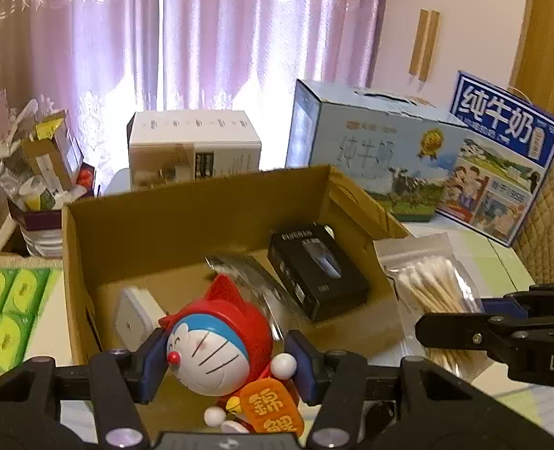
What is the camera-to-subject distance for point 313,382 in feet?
0.331

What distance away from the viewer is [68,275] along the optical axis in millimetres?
238

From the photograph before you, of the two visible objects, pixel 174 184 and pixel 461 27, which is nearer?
pixel 174 184

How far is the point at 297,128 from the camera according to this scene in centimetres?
54.9

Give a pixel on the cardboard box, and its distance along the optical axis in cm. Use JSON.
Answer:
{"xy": [191, 215], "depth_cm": 39.9}

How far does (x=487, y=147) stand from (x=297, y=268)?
44.0 cm

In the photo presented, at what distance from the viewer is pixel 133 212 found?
35.7 cm

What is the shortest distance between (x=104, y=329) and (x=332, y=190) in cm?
32.9

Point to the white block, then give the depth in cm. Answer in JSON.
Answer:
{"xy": [136, 319], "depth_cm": 30.6}

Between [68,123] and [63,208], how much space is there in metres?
0.760

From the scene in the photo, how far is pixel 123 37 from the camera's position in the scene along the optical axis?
1164mm

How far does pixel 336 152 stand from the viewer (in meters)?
0.499

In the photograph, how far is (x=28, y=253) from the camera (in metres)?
0.935

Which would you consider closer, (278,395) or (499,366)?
(278,395)

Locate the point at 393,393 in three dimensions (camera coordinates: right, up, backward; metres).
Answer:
(0.034, -0.046, -0.088)

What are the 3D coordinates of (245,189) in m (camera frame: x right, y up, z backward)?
(-0.036, 0.043, -0.416)

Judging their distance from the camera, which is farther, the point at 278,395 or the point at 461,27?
the point at 461,27

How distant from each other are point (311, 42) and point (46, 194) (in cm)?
109.7

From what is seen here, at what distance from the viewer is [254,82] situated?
4.502ft

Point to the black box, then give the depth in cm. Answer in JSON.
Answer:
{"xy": [316, 274], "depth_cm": 40.9}
